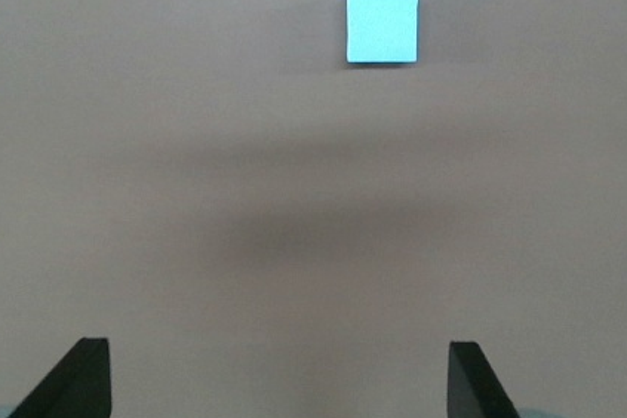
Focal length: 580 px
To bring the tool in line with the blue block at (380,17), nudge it right.
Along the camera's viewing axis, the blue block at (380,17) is 501 millimeters out.
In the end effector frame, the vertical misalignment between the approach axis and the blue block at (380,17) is 135 millimeters up.
